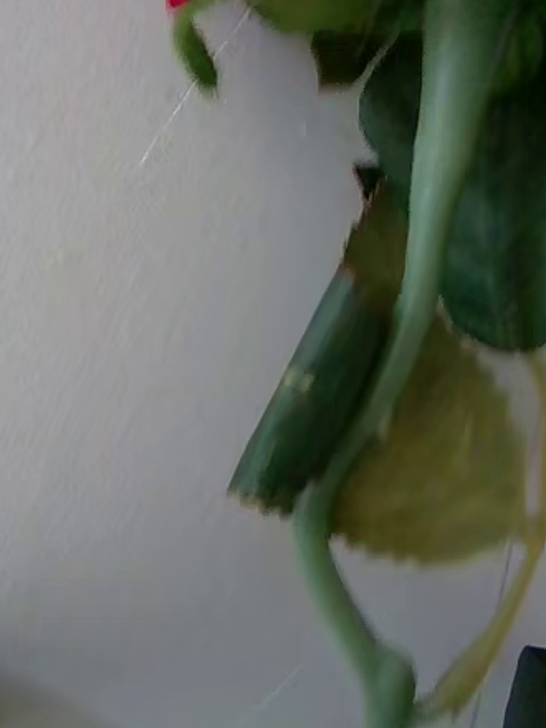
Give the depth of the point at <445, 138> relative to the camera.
About 7.0 cm
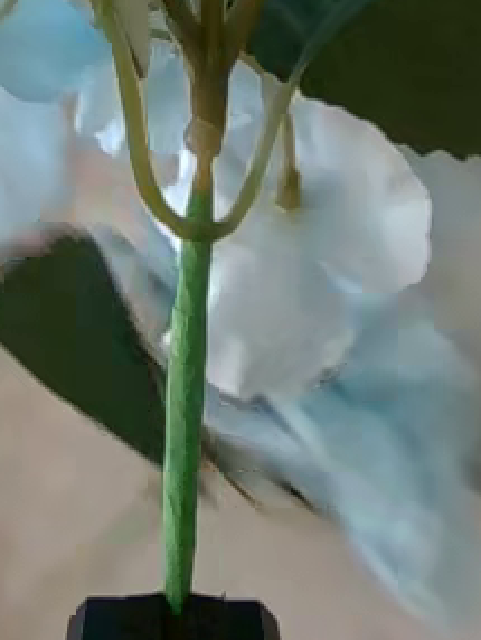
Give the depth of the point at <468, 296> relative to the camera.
About 33.1 cm
